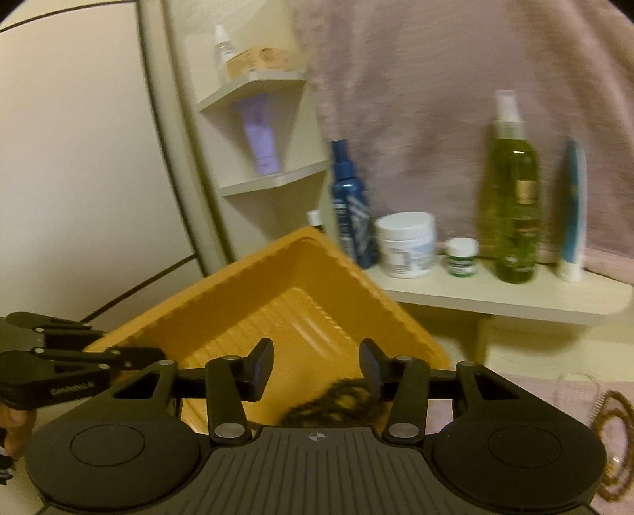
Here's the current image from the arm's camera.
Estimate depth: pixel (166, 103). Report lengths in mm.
Roughly 456 mm from the viewpoint.
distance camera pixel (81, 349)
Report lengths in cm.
18.1 cm or so.
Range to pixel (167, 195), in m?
Estimated at 0.533 m.
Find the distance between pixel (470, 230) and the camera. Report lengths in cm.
I'd estimate 29.2 cm.
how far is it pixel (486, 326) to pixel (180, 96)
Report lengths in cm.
Approximately 61.8 cm.
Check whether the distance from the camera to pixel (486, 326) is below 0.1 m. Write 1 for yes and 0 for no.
0
